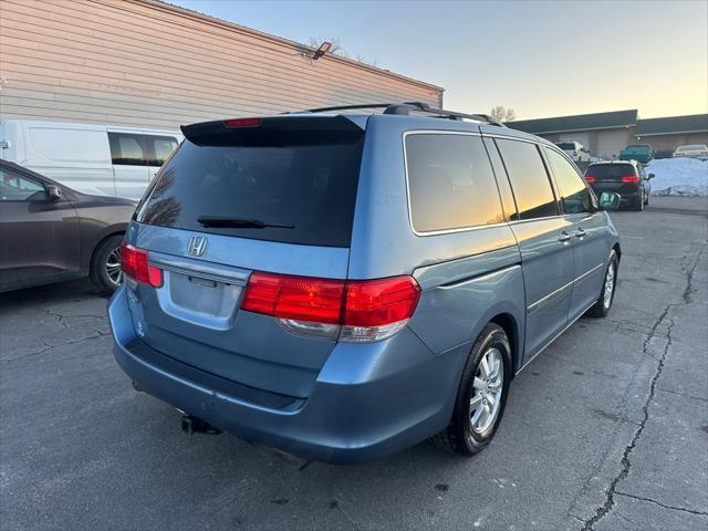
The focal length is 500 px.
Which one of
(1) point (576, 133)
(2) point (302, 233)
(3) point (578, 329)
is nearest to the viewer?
(2) point (302, 233)

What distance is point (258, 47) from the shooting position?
13820 mm

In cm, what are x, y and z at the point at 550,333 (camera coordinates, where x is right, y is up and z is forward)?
(143, -50, 361)

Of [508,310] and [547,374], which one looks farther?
[547,374]

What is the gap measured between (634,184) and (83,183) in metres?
16.0

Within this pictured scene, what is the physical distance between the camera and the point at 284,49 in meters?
14.5

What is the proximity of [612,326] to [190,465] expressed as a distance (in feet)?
14.1

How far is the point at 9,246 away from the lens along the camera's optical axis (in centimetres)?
503

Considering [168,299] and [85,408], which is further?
[85,408]

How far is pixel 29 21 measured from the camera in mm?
9648

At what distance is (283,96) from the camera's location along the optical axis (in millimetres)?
14734

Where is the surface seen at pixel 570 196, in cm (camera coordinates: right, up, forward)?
(179, 57, 411)

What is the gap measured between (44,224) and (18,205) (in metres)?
0.30

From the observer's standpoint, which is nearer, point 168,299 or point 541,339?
point 168,299

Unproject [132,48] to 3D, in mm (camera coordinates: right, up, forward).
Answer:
(-5023, 4923, 11219)

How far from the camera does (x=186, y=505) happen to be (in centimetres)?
241

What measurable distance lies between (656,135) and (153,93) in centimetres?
5319

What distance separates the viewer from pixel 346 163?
213cm

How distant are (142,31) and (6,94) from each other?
3340mm

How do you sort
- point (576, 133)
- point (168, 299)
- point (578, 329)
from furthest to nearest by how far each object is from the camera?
point (576, 133), point (578, 329), point (168, 299)

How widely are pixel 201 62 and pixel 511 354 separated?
40.0 ft

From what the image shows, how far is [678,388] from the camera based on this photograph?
3682 millimetres

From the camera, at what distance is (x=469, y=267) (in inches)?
95.7
